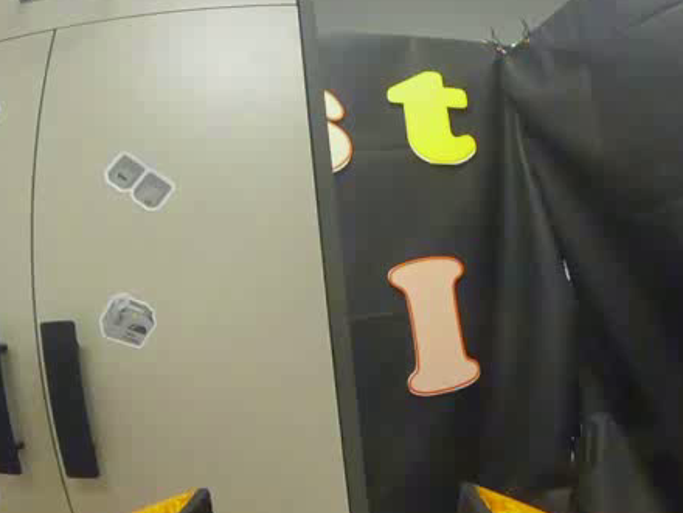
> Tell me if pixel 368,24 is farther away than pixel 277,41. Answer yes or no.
Yes.
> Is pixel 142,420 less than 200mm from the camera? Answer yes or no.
No.
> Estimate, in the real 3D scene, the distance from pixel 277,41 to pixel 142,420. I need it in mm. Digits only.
415
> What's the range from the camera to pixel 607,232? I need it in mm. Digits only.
749
